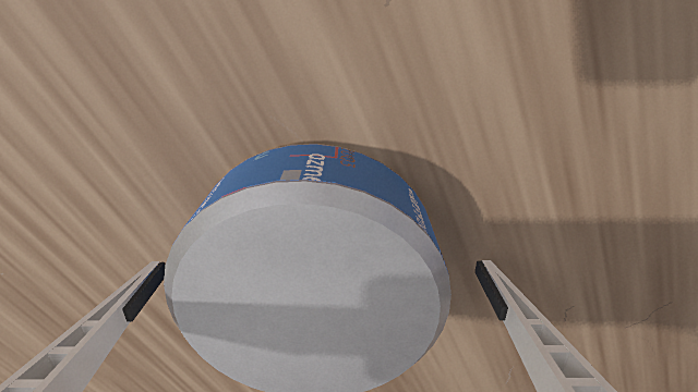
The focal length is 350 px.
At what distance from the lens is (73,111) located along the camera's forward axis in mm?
110

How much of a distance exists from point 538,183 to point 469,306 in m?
0.059

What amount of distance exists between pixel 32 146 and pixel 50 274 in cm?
5.7

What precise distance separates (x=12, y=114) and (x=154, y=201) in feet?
0.157

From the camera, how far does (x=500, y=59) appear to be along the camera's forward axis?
10.2 cm

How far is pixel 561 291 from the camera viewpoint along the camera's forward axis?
0.471 feet

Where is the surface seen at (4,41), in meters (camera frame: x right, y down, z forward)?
(-0.098, -0.044, 0.101)

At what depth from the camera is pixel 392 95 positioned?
0.107 meters

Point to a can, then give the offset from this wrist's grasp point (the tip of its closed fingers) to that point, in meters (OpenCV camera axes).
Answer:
[309,273], offset (-0.001, -0.003, -0.024)

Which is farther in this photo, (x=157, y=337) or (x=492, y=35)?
(x=157, y=337)

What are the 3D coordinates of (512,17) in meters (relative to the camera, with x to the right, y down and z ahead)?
(0.045, -0.049, 0.097)

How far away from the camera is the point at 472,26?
0.098m

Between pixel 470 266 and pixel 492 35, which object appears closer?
pixel 492 35

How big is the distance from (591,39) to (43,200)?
7.25 inches

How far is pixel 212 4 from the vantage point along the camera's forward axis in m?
0.096

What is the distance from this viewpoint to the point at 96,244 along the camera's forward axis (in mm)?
134

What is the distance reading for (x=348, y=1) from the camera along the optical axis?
0.313 ft

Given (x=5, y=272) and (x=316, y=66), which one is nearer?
(x=316, y=66)
